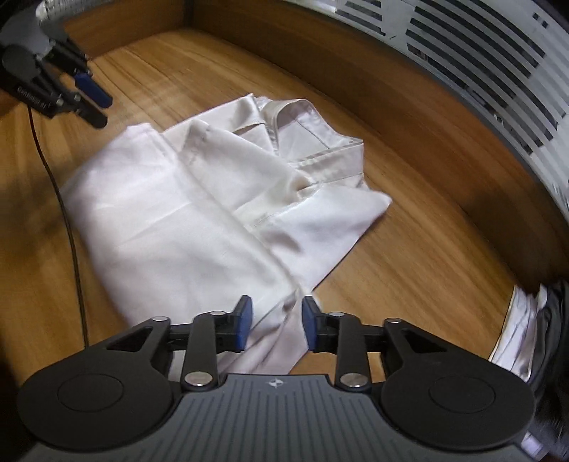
Along the camera's viewing axis, the spot at [366, 100] is 37 cm out.
Between the spot at [240, 393] and the spot at [200, 22], the greater distance from the camera belongs to the spot at [200, 22].
The depth of the spot at [142, 37] minus the depth of the spot at [96, 279] comes out to 25 cm.
From the lens, the spot at [147, 409] is about 4 cm away.
Straight-line distance, the spot at [96, 279] to the spot at [366, 100]: 43 cm.
